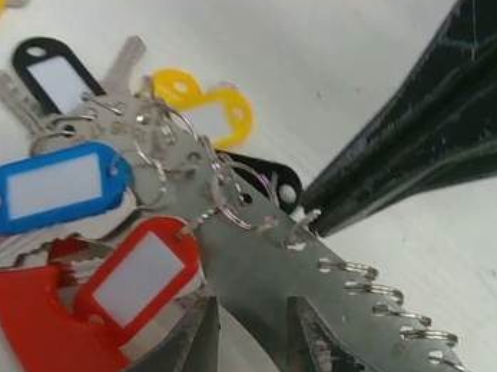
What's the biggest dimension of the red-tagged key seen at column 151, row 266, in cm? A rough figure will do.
3 cm.
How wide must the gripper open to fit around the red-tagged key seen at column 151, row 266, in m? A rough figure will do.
0.02 m.
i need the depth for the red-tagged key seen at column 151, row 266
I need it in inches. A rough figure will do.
6 in.
